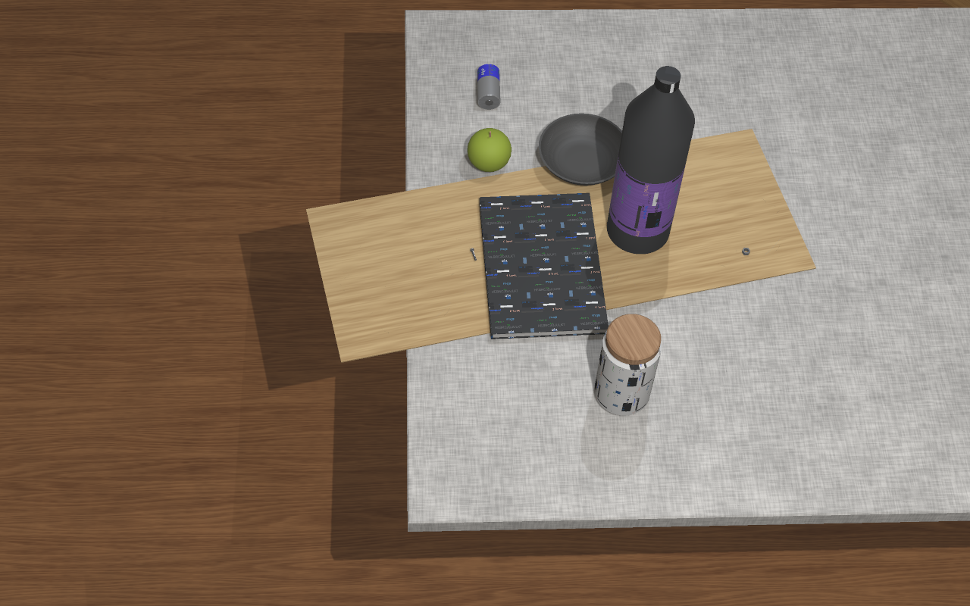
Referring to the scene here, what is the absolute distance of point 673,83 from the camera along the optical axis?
67.83 inches

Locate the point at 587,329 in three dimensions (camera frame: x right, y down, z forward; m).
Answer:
(0.135, 0.035, 1.880)

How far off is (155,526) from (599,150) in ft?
3.69

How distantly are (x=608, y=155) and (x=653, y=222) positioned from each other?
187 millimetres

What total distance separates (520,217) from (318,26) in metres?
1.48

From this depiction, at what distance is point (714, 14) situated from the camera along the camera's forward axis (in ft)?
7.30

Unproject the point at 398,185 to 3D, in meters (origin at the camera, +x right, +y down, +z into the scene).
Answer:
(-0.183, -0.249, 3.049)

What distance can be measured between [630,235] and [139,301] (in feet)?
4.24

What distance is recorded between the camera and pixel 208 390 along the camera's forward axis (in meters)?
2.76

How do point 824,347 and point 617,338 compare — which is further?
point 824,347

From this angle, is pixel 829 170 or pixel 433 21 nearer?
pixel 829 170

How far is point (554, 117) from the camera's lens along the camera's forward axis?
210.0 cm

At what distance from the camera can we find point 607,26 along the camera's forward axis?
7.236 feet

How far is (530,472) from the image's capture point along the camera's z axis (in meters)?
1.78

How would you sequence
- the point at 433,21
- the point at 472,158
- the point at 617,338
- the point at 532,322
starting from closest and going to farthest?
the point at 617,338
the point at 532,322
the point at 472,158
the point at 433,21

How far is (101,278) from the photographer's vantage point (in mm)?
2896

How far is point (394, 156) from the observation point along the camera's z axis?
3093mm
